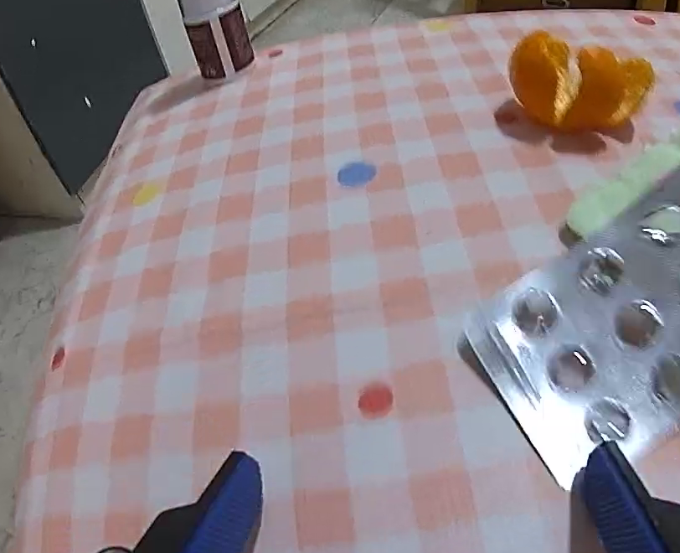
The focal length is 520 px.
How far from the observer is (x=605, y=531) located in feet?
0.278

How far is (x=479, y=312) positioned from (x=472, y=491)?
53 mm

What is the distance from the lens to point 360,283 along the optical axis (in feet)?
0.527

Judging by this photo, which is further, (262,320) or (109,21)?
(109,21)

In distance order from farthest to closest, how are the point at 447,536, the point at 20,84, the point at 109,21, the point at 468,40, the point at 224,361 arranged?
1. the point at 109,21
2. the point at 20,84
3. the point at 468,40
4. the point at 224,361
5. the point at 447,536

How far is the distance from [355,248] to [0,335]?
0.935 m

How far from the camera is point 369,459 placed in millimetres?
123

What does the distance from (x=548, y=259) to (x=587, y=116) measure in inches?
2.79

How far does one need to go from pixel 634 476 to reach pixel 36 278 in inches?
41.56

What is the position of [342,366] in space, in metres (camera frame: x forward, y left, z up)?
(0.143, 0.000, -0.025)

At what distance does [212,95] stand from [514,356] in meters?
0.222

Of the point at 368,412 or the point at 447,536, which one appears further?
the point at 368,412

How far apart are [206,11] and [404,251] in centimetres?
18.6

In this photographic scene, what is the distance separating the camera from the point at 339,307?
0.514 ft

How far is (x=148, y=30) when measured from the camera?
39.27 inches

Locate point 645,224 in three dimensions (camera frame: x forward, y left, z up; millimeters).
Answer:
(140, -93, 18)

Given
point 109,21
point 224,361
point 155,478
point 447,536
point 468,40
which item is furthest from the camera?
point 109,21

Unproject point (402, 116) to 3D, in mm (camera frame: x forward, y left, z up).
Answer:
(219, -26, 71)

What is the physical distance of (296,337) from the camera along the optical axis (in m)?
0.153

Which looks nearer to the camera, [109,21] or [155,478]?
[155,478]

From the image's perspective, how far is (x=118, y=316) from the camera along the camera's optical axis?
17.5 cm

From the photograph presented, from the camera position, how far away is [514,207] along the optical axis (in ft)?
0.560

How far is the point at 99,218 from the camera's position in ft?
0.730
